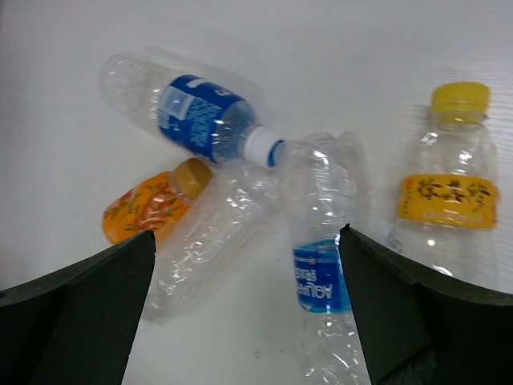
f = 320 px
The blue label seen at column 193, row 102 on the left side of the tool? Yes
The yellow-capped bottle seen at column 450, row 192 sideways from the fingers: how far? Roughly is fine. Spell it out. Right by one hundred thirteen millimetres
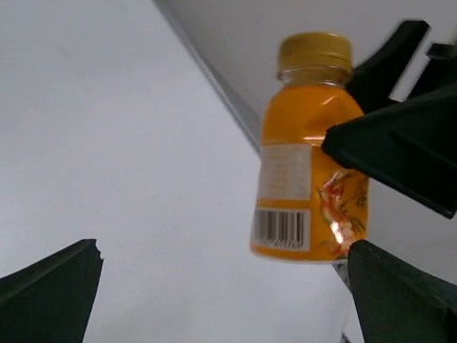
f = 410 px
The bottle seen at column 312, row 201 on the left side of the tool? No
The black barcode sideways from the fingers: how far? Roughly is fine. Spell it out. Right by twenty-six millimetres
